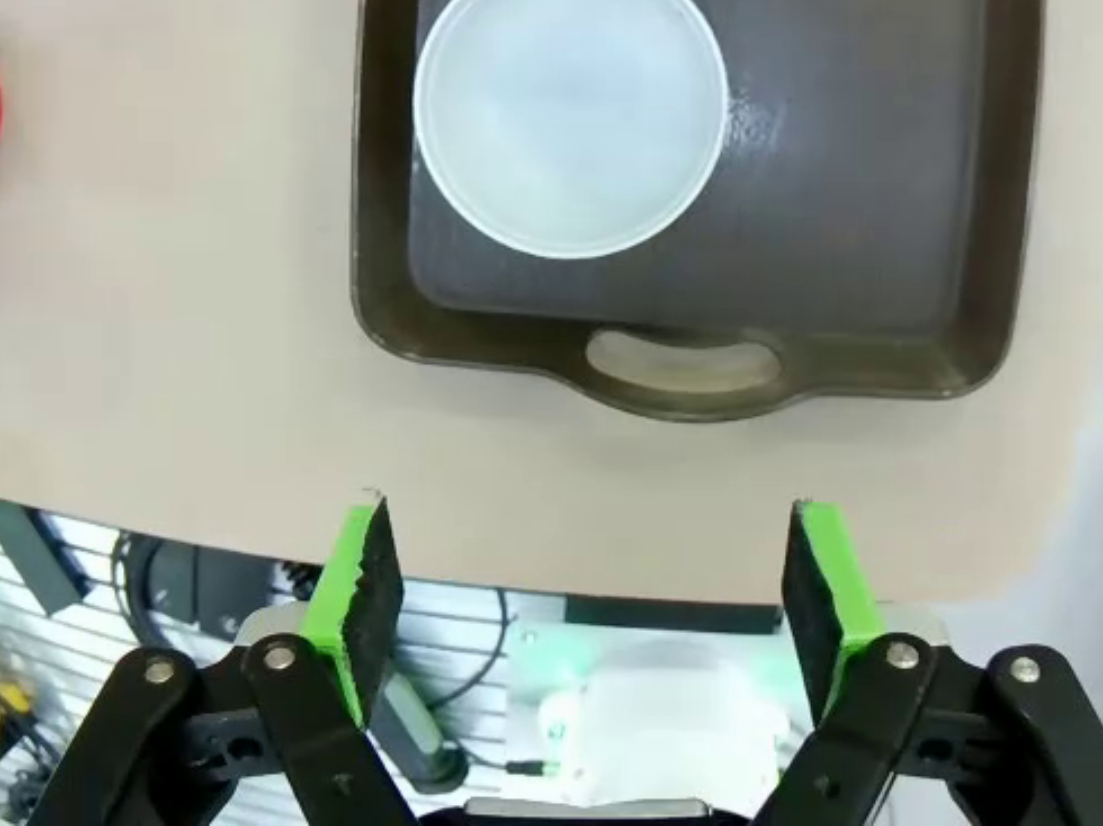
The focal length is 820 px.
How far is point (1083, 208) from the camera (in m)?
0.337
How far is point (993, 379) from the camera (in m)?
0.358
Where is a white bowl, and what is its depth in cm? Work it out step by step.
Position in the image: (572, 84)
Endpoints: (415, 102), (728, 102)
Size in the image = 728 − 415 = 313 px
Physical size ≈ 11.7 cm
Distance = focal length × physical size / size in the image = 820 × 11.7 / 313 = 30.7 cm
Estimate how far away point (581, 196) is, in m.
0.334
